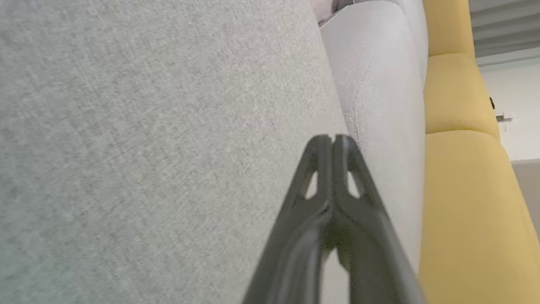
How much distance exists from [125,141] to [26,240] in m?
0.043

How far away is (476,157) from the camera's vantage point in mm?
1411

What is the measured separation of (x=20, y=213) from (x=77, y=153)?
23mm

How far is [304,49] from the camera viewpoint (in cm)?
31.7

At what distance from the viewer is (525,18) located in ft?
9.862

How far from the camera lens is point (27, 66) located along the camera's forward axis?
122mm

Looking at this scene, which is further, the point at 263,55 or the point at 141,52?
the point at 263,55

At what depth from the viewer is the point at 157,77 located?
0.538ft

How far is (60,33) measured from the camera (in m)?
0.131

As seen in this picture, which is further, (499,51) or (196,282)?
(499,51)

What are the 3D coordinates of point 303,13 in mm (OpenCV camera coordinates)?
(29, -122, 338)

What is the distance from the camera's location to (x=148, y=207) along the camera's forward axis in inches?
6.15

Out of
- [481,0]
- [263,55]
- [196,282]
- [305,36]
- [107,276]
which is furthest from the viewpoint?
[481,0]

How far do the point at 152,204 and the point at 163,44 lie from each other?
0.065 meters

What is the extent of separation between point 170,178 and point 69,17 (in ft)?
0.223

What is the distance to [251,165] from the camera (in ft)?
0.716

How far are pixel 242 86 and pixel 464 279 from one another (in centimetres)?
94.1

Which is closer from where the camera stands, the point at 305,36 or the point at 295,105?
the point at 295,105

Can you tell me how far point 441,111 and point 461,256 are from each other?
95.2 cm

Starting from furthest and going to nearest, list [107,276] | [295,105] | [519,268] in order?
1. [519,268]
2. [295,105]
3. [107,276]

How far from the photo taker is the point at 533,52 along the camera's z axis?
2996mm

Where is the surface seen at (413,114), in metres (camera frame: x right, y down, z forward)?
(0.412, -0.107, 1.093)

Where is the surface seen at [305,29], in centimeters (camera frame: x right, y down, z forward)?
(3.0, -10.4, 32.8)
